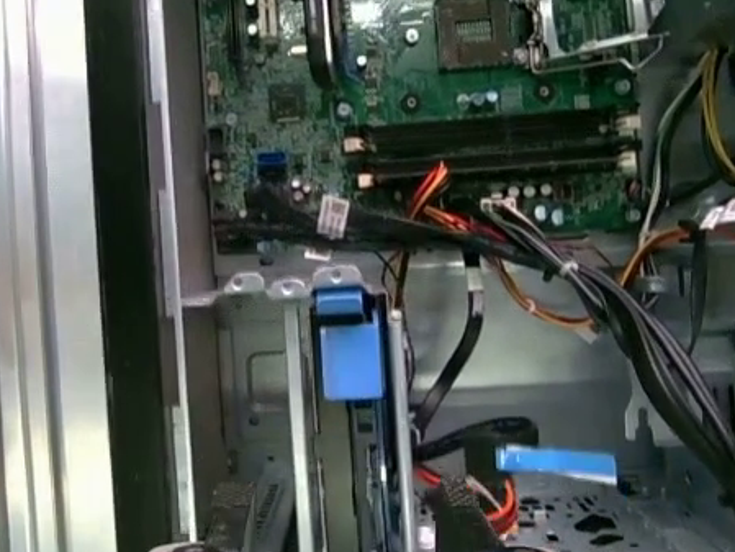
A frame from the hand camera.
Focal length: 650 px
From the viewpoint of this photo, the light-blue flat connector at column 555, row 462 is 7.7 inches away.
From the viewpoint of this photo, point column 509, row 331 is 15.5 inches away.
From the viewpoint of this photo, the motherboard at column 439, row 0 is 14.6 inches away.
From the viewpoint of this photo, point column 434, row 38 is 14.7 inches away.
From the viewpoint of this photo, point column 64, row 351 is 15.4 inches away.
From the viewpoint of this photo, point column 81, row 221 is 15.3 inches away.
